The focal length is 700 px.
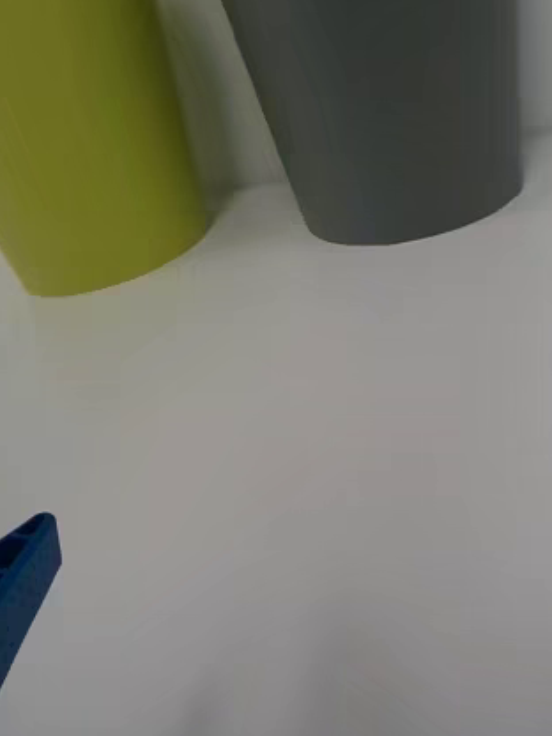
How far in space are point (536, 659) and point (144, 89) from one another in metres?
0.414

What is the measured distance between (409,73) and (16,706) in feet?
1.104

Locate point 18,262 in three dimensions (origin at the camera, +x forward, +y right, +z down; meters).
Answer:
(0.510, -0.186, -0.077)

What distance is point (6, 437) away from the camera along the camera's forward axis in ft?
1.174

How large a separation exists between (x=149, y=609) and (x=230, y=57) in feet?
1.537

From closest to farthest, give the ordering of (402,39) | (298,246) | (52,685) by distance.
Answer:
1. (52,685)
2. (402,39)
3. (298,246)

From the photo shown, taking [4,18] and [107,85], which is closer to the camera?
[4,18]

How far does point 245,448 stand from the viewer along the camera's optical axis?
0.294m

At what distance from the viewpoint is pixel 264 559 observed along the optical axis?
0.239 metres

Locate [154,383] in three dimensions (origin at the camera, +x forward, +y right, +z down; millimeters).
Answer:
(362, -62, 7)

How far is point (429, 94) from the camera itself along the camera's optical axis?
37.2 centimetres

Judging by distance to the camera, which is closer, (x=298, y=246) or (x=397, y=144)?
(x=397, y=144)

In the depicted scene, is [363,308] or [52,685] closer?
[52,685]

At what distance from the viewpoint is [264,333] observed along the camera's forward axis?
0.376 meters

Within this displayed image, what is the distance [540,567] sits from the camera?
0.204 m

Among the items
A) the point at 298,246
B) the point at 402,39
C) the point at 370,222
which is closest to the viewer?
the point at 402,39

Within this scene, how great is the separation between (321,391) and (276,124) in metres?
0.201

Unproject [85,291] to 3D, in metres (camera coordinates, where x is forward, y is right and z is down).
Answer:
(0.501, -0.135, -0.056)

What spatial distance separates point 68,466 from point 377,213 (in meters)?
0.229

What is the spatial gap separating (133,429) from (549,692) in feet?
0.703

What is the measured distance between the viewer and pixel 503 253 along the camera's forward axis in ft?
1.226

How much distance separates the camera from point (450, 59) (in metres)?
0.364

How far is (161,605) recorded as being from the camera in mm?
236
